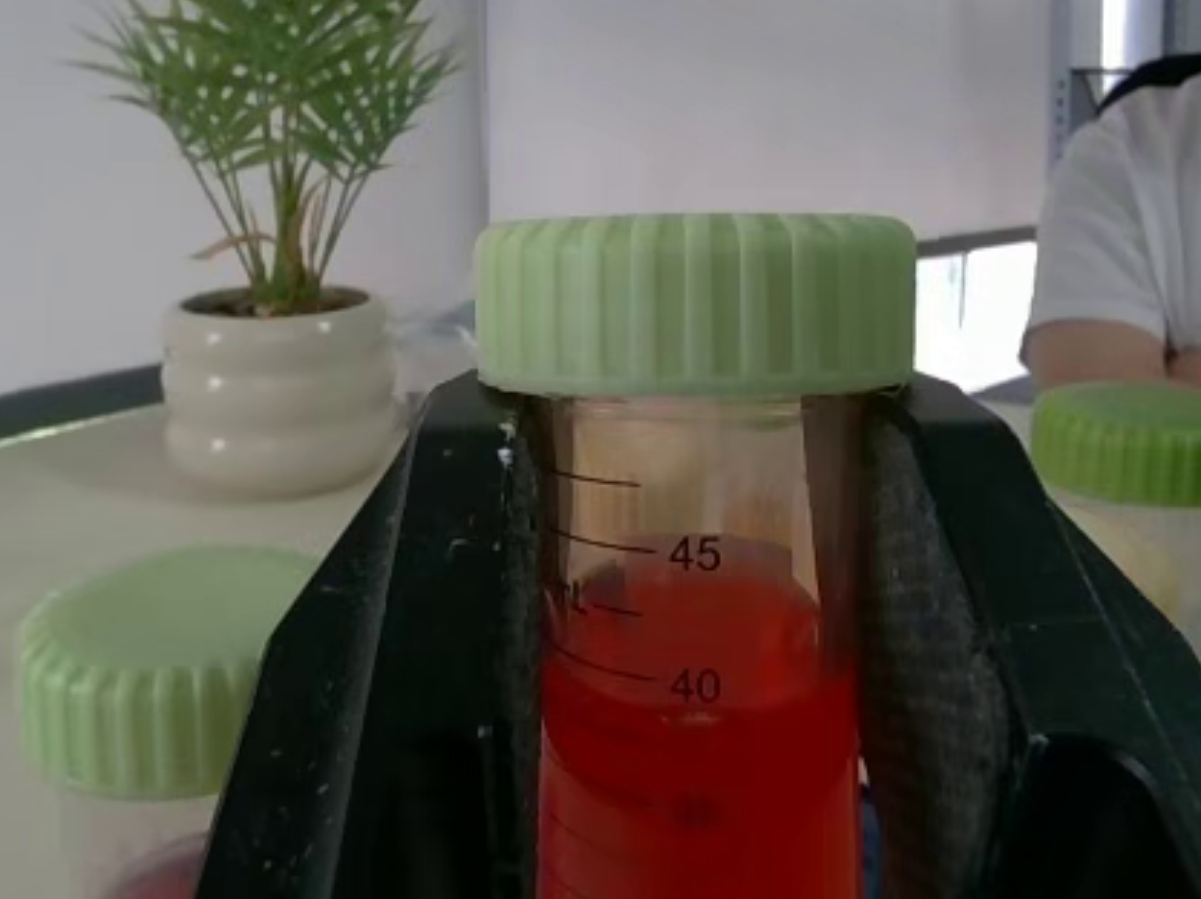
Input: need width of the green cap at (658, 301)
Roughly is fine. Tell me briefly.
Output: I'd say 0.01 metres.
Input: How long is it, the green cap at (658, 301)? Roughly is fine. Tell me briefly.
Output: Somewhere around 0.03 metres.
